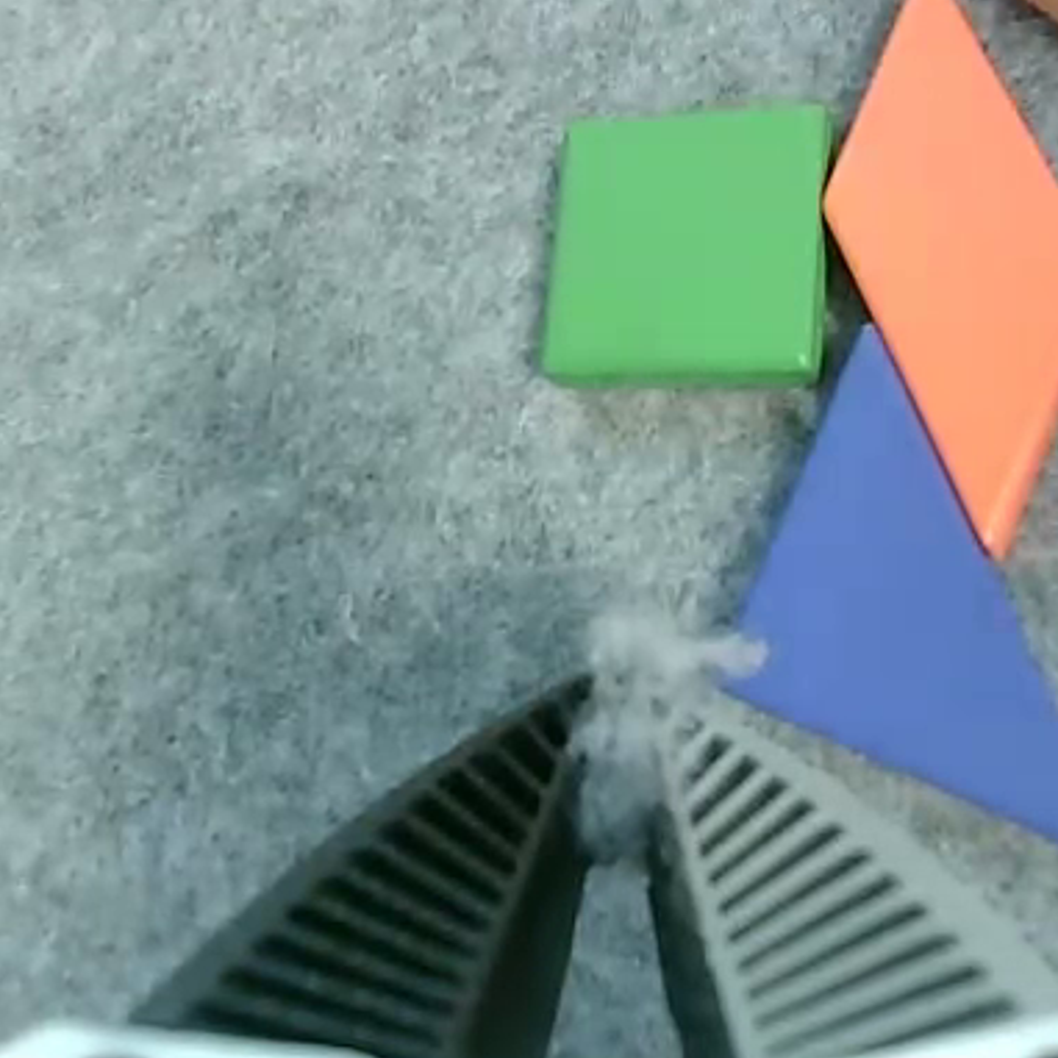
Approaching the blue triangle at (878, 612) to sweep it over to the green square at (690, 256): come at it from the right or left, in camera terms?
right

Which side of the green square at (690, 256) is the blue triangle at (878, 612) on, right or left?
right

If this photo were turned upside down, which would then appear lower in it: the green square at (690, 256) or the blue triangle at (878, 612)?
the green square

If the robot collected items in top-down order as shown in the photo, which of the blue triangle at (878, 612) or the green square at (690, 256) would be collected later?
the blue triangle

